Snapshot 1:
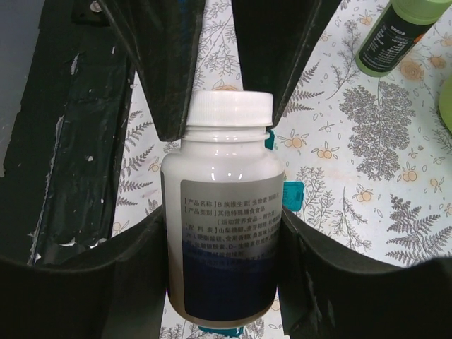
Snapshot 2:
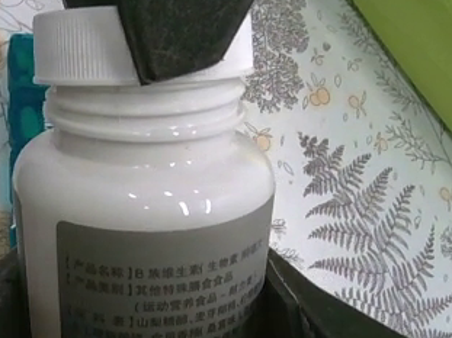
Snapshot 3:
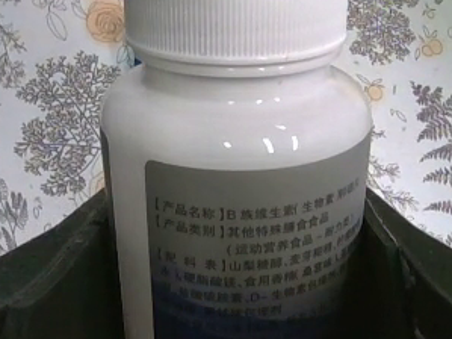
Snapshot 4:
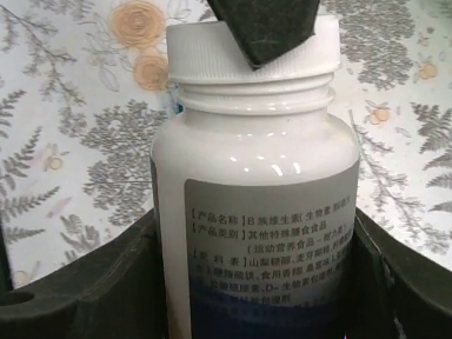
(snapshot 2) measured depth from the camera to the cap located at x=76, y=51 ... 0.090 metres.
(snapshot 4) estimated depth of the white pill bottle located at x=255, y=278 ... 0.098 metres.
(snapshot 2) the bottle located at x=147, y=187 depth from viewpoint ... 0.093 metres.
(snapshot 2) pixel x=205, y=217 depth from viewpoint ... 0.095 metres.
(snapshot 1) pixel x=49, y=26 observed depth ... 0.364 metres.
